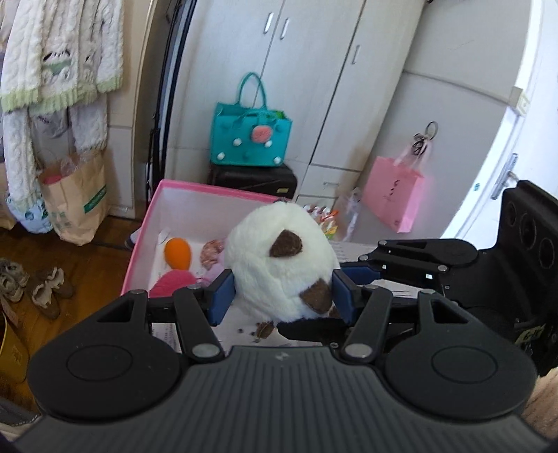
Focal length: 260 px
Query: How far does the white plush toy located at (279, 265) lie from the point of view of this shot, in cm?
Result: 13.4 centimetres
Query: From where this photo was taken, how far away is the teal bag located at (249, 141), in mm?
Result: 929 millimetres
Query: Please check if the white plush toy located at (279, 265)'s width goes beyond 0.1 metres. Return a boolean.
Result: false
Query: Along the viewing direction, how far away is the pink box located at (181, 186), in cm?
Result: 34.3 centimetres
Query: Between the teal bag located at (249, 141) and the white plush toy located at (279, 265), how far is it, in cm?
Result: 85.5 centimetres
